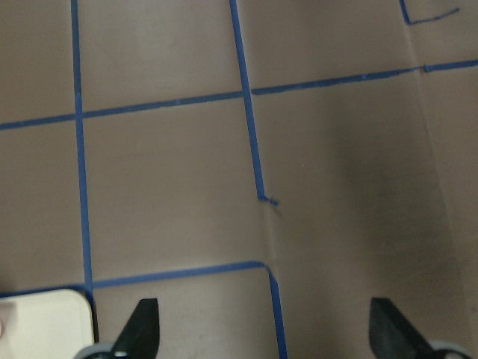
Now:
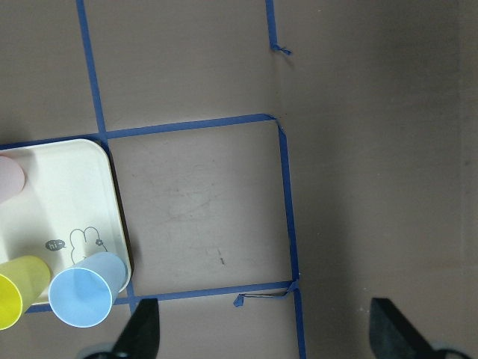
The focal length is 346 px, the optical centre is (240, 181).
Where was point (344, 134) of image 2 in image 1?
[338, 281]
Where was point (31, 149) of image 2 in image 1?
[14, 299]
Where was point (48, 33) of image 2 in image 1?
[48, 186]
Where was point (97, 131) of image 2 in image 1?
[83, 281]
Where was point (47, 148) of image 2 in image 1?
[29, 299]
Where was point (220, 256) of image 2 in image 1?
out of view
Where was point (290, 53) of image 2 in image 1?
[277, 203]
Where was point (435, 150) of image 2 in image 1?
[436, 298]
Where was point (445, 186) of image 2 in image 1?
[455, 338]
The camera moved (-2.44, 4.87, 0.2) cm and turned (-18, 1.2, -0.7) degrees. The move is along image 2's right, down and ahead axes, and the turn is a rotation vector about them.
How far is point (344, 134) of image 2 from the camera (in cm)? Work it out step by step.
Same point in image 1: (338, 281)
Lens distortion: small
Corrected for the turn = (338, 281) rotated by (18, -1.2, 0.7) degrees = (326, 170)
Disparity in y = 170 - 134 = 36 px
Pixels from centre = 170 - 181 = -11 px
Depth = (focal length × move down - pixels from centre × move ahead) / disparity = (346 × 4.87 - (-11) × 0.2) / 36 = (1685.02 - (-2.2)) / 36 = 1687.22 / 36 = 46.9 cm
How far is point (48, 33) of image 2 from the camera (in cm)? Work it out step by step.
Same point in image 1: (48, 186)
Lens distortion: small
Corrected for the turn = (48, 186) rotated by (18, -1.2, 0.7) degrees = (29, 71)
Disparity in y = 71 - 33 = 38 px
Pixels from centre = 71 - 181 = -110 px
Depth = (focal length × move down - pixels from centre × move ahead) / disparity = (346 × 4.87 - (-110) × 0.2) / 38 = (1685.02 - (-22)) / 38 = 1707.02 / 38 = 44.9 cm
